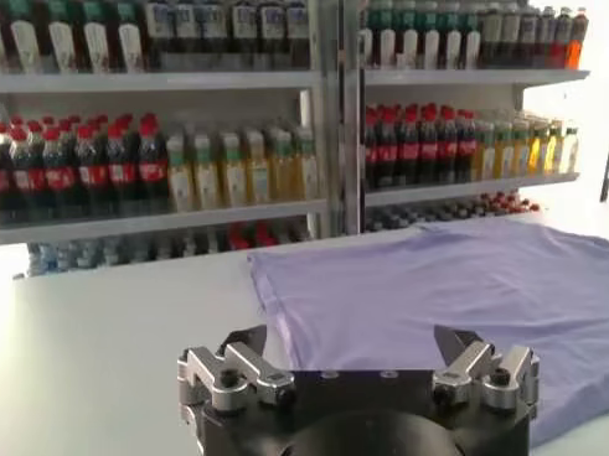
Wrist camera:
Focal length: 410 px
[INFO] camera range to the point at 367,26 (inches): 46.2
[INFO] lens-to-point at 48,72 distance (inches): 40.0
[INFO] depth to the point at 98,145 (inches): 41.8
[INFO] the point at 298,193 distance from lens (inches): 47.9
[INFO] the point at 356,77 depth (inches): 40.7
